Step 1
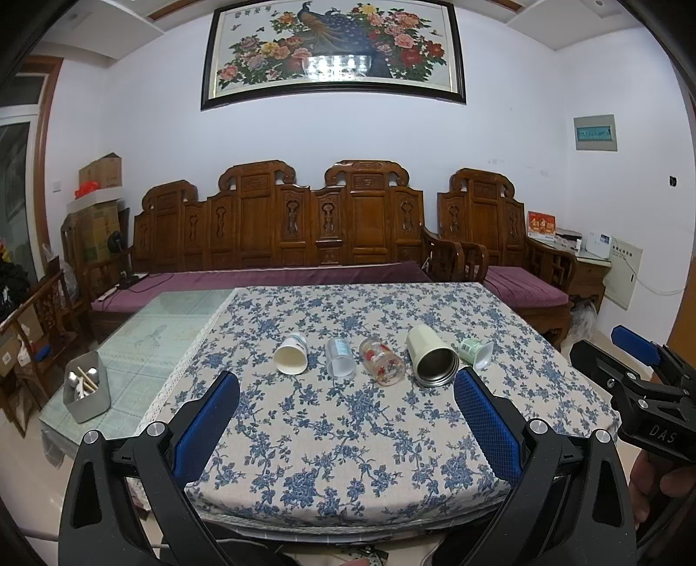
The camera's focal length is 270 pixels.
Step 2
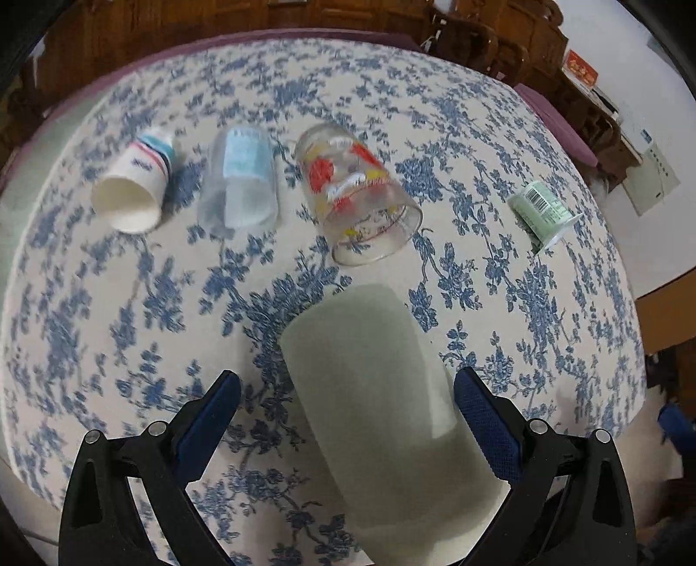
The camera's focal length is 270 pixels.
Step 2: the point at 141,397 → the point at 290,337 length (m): 0.125
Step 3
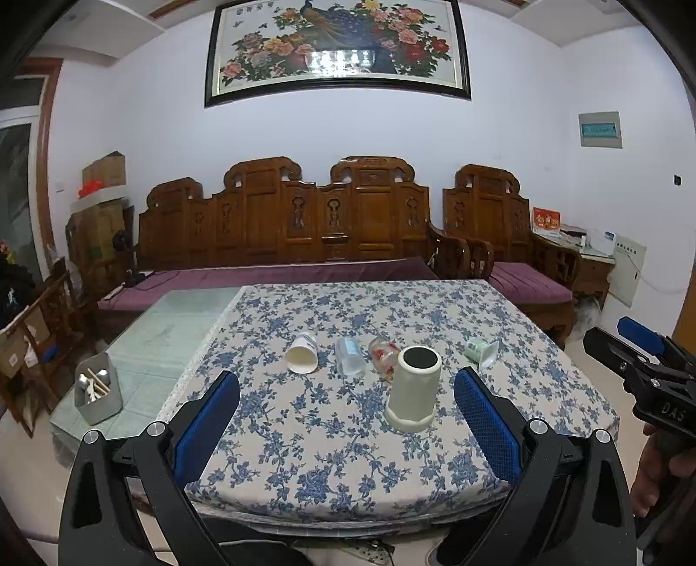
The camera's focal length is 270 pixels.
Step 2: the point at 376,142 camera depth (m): 0.252
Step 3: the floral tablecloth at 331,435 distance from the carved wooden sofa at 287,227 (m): 1.407
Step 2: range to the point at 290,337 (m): 0.162
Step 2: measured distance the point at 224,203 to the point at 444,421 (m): 0.219
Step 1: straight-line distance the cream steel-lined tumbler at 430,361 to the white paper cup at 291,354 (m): 0.280
